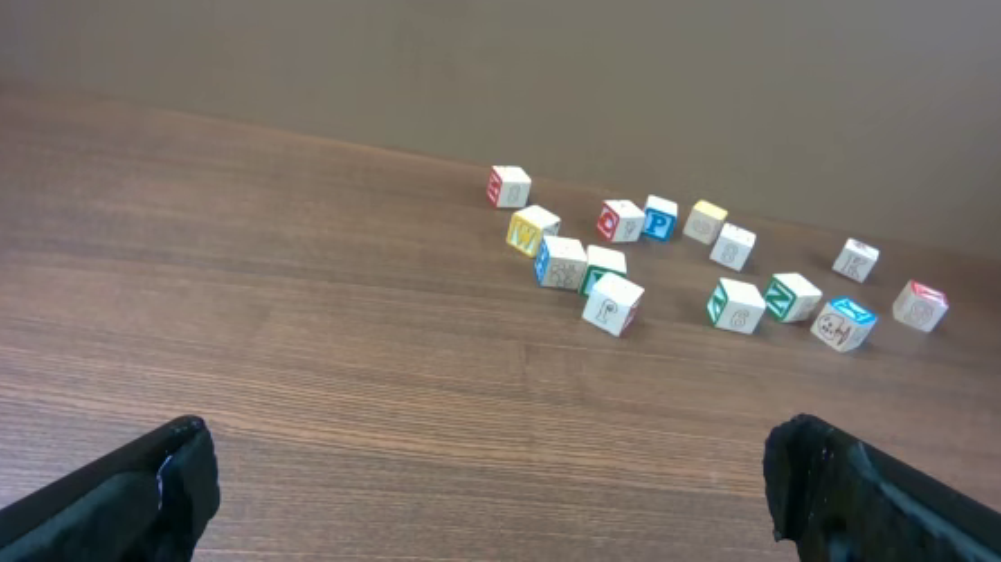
**A vertical line sweeps across the photo from left to right. Which does it reach last, the pale cube near (x=562, y=258) or the horse cube near (x=843, y=325)? Answer in JSON.**
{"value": "the horse cube"}

**Suppose two grippers wait at opposite side edges of the image. Which one, right or left, has the shorter reach to the horse cube near (x=843, y=325)? Answer in JSON.**
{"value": "right"}

